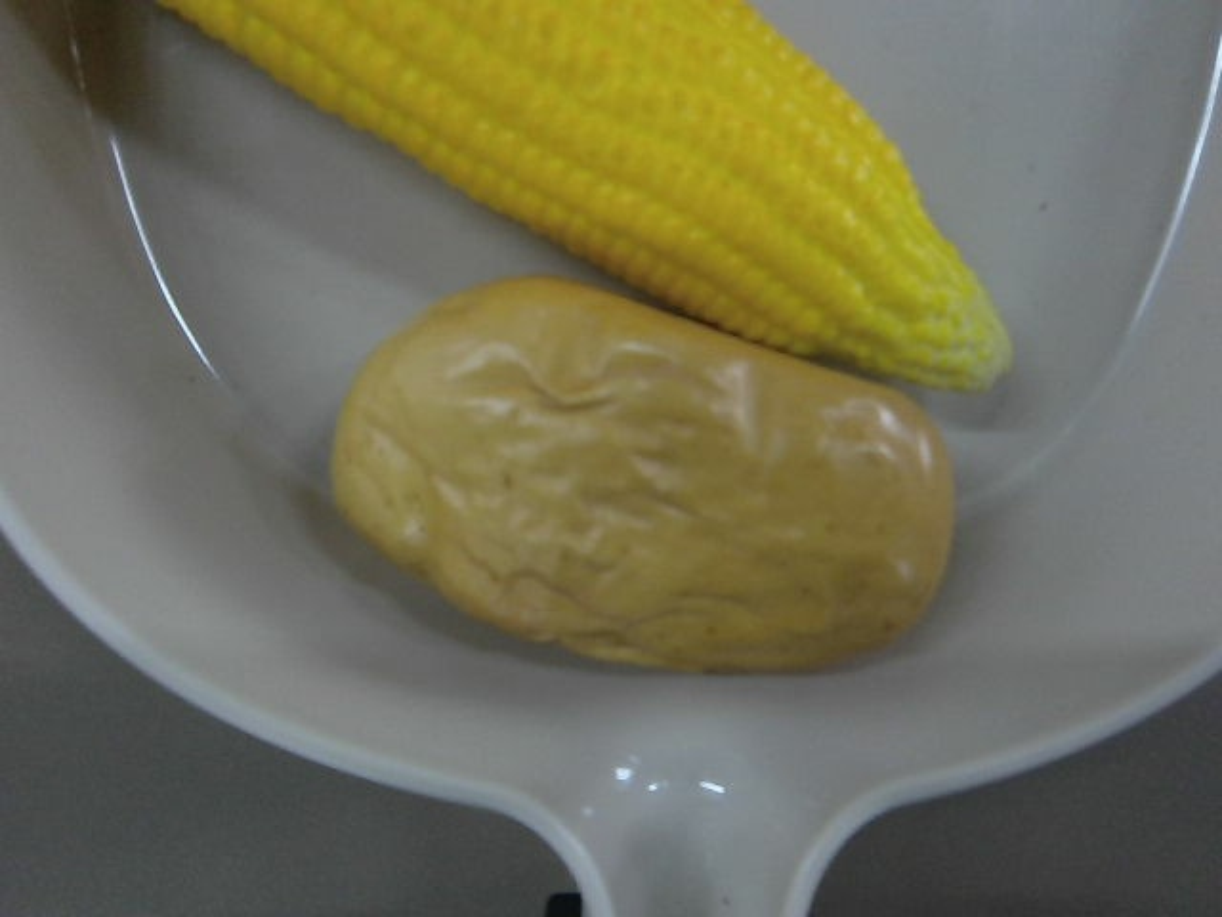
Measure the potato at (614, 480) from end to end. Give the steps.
Actual size ≈ 9.6 cm
Edge pixels: (349, 394), (935, 586)
Size in the image = √((935 − 349)² + (586 − 394)²) = 617 px
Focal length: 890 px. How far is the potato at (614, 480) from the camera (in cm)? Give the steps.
Distance from the camera = focal length × actual size / size in the image = 890 × 9.6 / 617 = 13.8 cm
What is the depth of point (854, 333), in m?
0.149
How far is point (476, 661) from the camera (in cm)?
14.6
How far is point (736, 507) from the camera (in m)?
0.131
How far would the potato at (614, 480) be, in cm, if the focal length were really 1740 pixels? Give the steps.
Distance from the camera = focal length × actual size / size in the image = 1740 × 9.6 / 617 = 27.1 cm
